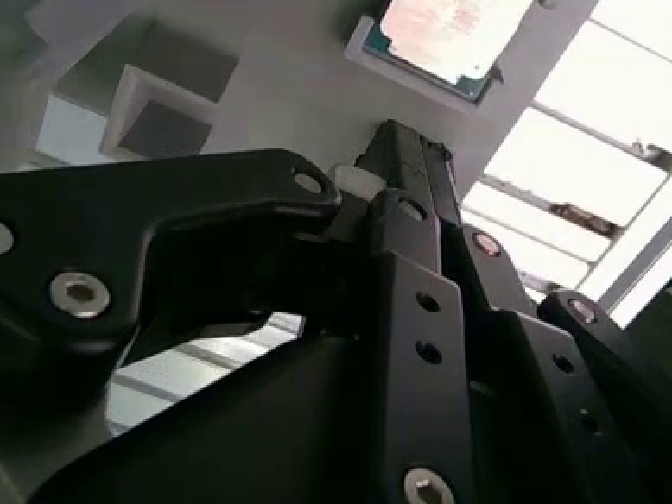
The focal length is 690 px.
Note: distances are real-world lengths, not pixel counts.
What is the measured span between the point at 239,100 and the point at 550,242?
152 mm

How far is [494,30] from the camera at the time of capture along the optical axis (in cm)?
23.0

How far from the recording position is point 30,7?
0.133m

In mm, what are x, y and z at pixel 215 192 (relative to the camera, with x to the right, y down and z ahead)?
(-17, -9, 99)

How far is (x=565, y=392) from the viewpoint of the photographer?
8.8 centimetres

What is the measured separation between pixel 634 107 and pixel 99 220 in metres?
0.241

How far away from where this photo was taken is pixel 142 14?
0.252 meters

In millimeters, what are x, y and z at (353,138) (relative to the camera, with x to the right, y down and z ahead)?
(7, -46, 276)

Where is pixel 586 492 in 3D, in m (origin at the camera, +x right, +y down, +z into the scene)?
(0.026, 0.025, 0.072)

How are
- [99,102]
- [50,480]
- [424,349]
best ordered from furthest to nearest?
1. [99,102]
2. [424,349]
3. [50,480]

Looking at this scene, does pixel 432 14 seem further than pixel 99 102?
No

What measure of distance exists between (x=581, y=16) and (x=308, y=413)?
0.698ft

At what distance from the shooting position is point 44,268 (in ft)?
0.240

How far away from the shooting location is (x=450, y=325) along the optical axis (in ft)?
0.302

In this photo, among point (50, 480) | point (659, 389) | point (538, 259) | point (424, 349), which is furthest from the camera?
point (538, 259)

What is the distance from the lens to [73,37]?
0.161m

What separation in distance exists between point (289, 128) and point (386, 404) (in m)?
0.215

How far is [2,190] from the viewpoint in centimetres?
8.0

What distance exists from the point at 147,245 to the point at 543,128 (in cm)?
22.4

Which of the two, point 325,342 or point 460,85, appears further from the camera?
point 460,85

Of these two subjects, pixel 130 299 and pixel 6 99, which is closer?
pixel 130 299

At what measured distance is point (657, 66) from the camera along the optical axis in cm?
25.5

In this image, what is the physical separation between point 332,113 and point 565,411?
0.203m
